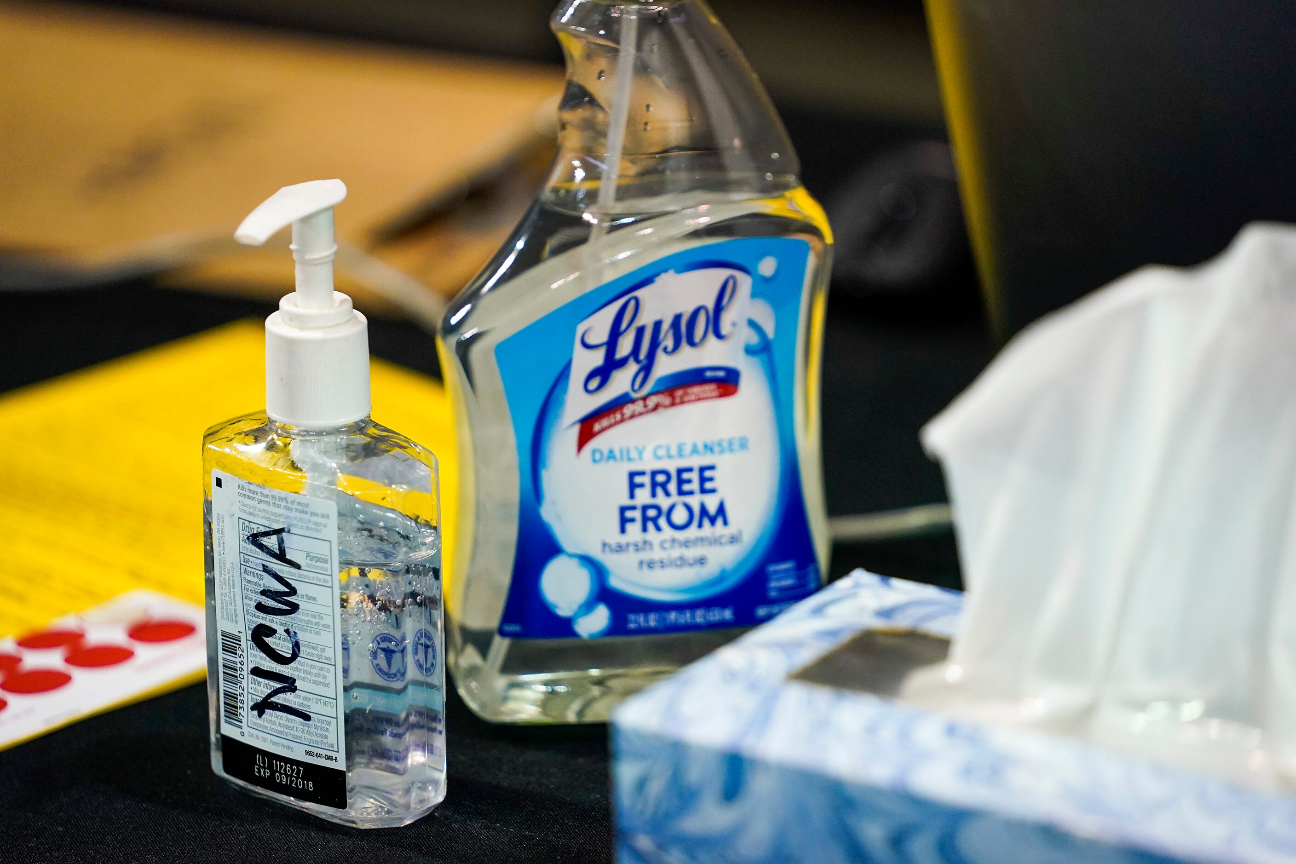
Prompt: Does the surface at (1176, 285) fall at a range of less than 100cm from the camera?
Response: yes

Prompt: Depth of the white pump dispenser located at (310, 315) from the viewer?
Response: about 53.7cm

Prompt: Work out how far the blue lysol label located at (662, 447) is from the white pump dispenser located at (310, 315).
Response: about 11.3cm

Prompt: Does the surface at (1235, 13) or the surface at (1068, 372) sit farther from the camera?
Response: the surface at (1235, 13)

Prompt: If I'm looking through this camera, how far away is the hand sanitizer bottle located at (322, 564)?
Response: about 53.9cm

